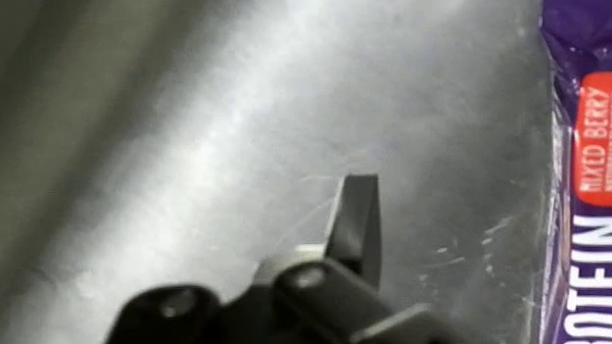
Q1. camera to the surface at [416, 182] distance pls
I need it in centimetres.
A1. 21.9 cm

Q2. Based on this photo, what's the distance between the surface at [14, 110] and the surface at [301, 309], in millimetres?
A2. 143 mm

